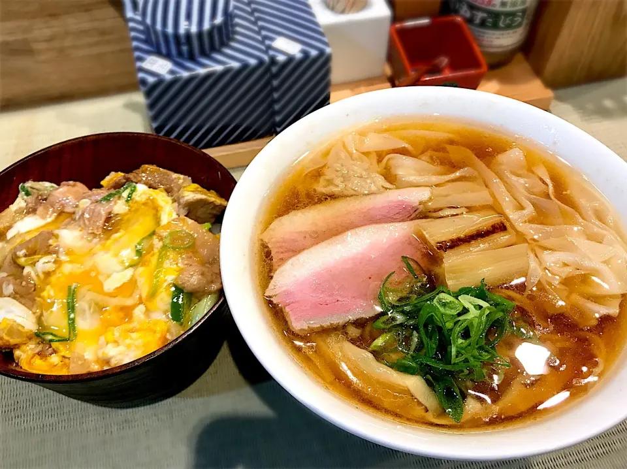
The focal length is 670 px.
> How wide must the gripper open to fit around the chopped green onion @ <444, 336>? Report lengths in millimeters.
61 mm
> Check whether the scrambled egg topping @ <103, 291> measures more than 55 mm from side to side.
yes
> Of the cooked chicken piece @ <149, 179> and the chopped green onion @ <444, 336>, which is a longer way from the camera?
the cooked chicken piece
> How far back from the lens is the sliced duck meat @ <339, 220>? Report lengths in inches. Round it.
13 in
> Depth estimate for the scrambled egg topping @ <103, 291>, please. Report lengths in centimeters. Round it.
33 cm
